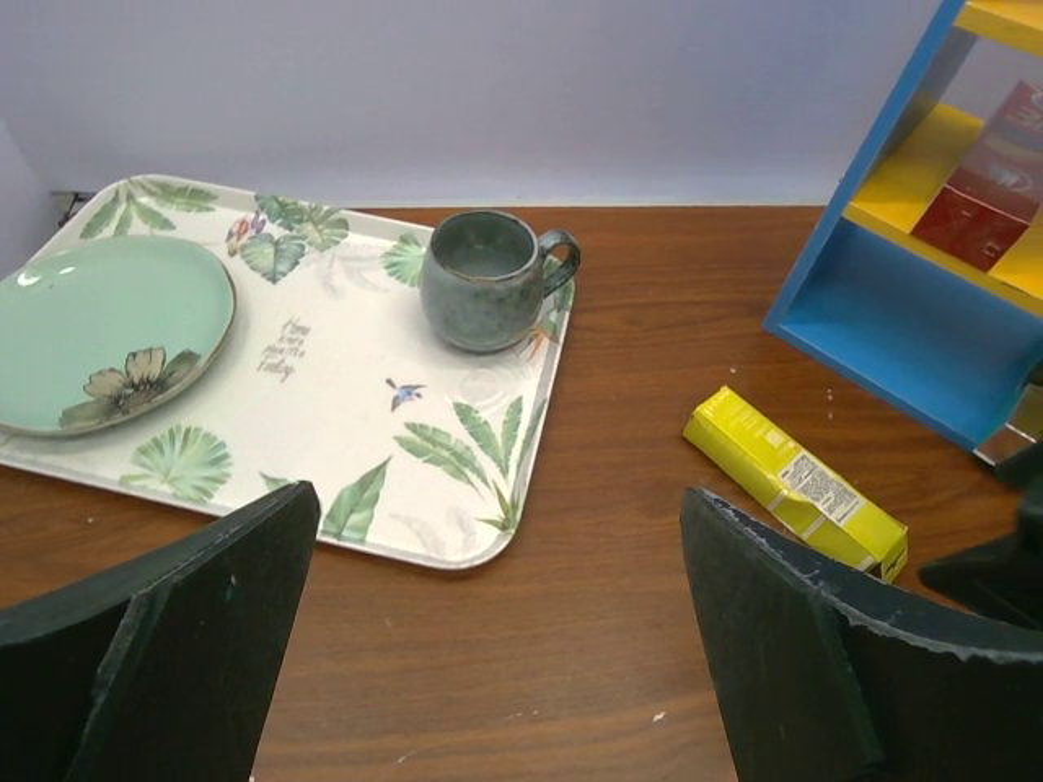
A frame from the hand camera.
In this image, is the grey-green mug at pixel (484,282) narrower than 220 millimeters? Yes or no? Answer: yes
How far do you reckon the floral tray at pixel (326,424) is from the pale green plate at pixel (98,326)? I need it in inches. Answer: 8.0
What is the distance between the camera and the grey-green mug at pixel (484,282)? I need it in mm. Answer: 444
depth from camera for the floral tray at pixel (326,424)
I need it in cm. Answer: 46.6
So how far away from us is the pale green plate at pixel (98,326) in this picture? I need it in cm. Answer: 49.1
